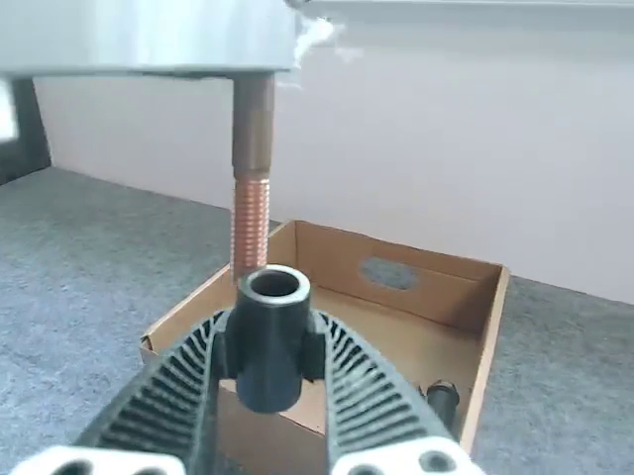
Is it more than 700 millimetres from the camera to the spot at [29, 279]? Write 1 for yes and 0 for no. 0
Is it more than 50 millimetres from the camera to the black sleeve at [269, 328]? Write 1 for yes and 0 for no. 1
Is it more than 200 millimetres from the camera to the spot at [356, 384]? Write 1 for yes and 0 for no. 0
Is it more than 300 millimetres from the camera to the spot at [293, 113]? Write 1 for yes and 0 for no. 1
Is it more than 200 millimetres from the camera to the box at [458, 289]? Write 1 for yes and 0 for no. 1
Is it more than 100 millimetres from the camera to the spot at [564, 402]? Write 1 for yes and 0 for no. 1
